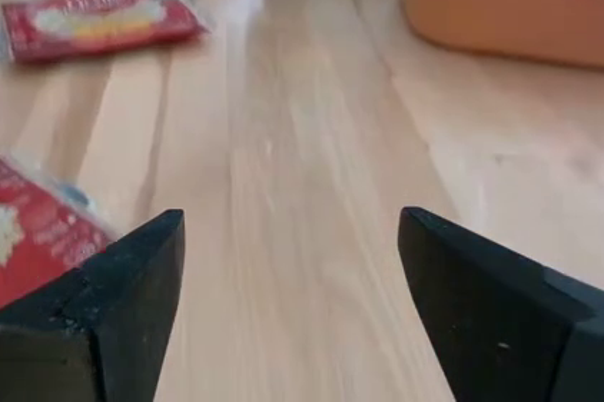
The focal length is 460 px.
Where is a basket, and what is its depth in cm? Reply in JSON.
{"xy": [474, 13], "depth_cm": 40.2}
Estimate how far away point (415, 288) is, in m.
0.096
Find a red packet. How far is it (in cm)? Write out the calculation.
Location: (110, 20)
Opposite edges: (4, 35), (192, 9)
Span in pixels = √((192 - 4)² + (35 - 9)²) = 190 px
Real span ≈ 15.8 cm
Distance = focal length × real span / span in pixels = 460 × 15.8 / 190 = 38.3 cm
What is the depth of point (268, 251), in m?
0.247
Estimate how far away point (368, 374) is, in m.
0.202
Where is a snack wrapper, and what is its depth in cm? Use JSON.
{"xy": [0, 231], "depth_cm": 22.7}
